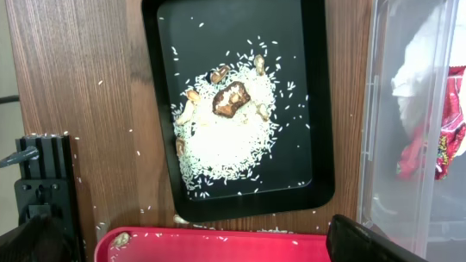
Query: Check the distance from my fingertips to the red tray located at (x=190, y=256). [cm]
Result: 31.5
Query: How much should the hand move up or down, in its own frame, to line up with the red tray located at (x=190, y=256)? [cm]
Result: 24.7 down
